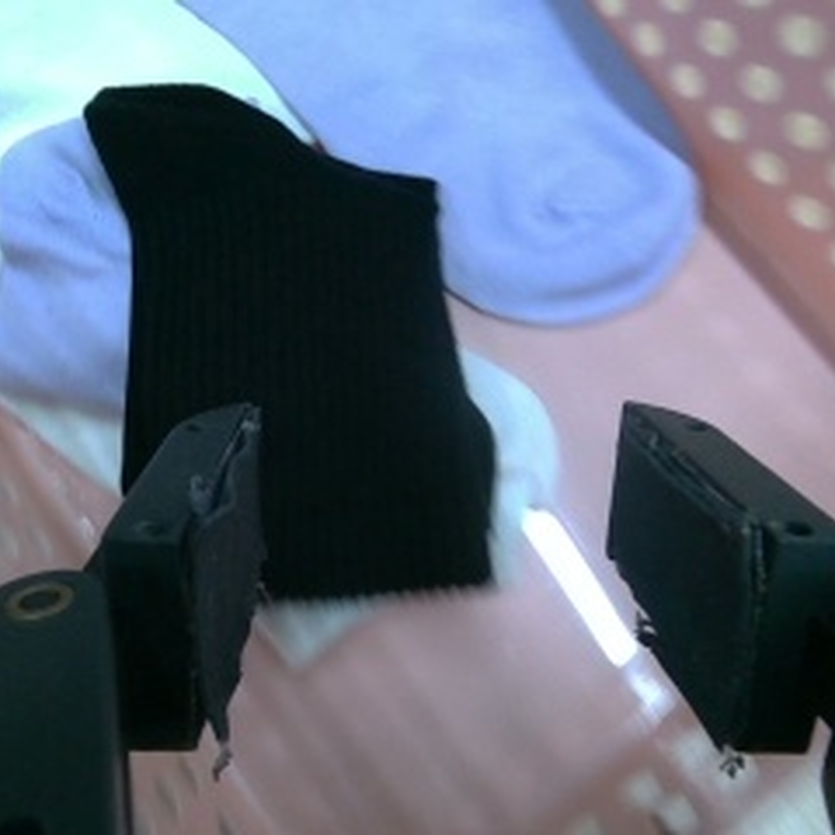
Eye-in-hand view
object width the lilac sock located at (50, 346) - 3.0 cm
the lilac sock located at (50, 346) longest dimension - 7.4 cm
